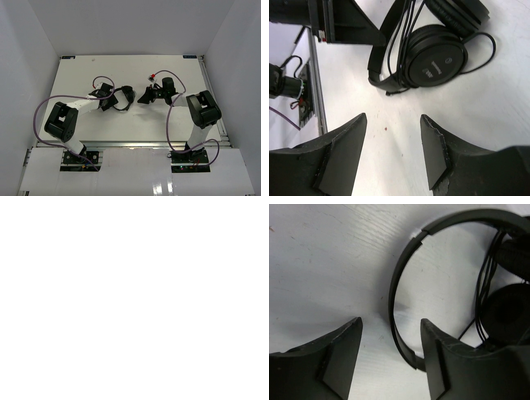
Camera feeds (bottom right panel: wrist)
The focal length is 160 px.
> Relative to the point at (455, 340), how far back does the point at (479, 283) sit?
(a) 18 centimeters
(b) 9 centimeters
b
> How far is the headband @ (395, 285) from me, looking through this camera?
(a) 15 centimeters
(b) 8 centimeters
a
> Can you tell how far the point at (300, 329) is from the camera?
(a) 26 centimeters
(b) 14 centimeters
b
> I'd like to know which is nearer the camera: the point at (370, 354) or the point at (496, 211).
(a) the point at (370, 354)
(b) the point at (496, 211)
b
> Can you tell if the point at (384, 375) is closer to the camera than the point at (323, 229)?
(a) No
(b) Yes
a
